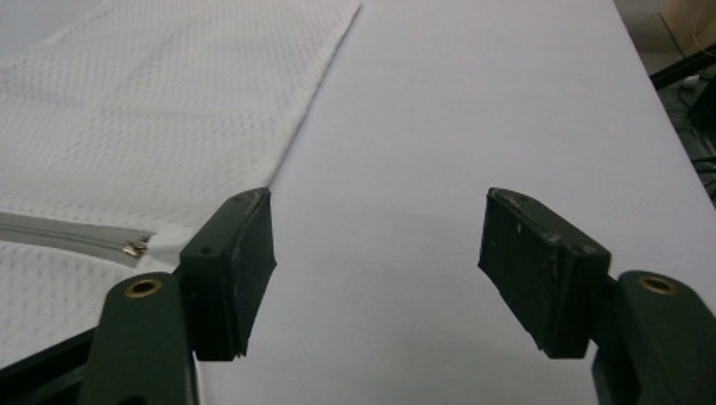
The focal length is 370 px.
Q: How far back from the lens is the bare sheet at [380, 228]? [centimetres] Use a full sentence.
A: Along the camera's viewing axis, the bare sheet at [380, 228] is 16.5 centimetres out.
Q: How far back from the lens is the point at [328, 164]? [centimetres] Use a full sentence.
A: Along the camera's viewing axis, the point at [328, 164] is 19.7 centimetres out.
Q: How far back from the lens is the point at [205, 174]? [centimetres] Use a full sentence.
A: Along the camera's viewing axis, the point at [205, 174] is 20.5 centimetres out.
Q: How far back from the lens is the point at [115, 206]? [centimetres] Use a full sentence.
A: Along the camera's viewing axis, the point at [115, 206] is 19.5 centimetres out.
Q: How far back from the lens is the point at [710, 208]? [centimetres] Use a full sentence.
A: Along the camera's viewing axis, the point at [710, 208] is 15.4 centimetres out.
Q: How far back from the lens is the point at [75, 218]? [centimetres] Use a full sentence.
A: Along the camera's viewing axis, the point at [75, 218] is 19.3 centimetres out.
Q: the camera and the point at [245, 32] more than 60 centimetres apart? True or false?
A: False
